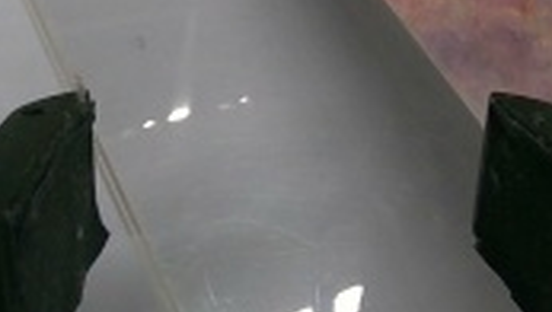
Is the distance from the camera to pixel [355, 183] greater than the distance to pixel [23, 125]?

Yes

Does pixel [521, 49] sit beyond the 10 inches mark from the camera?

No

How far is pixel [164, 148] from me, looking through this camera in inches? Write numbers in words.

Six inches

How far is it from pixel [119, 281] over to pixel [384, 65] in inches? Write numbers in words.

Four inches

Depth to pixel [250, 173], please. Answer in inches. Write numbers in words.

Six inches

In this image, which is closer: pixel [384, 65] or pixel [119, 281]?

Pixel [119, 281]

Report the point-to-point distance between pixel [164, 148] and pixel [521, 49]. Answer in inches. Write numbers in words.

Three inches

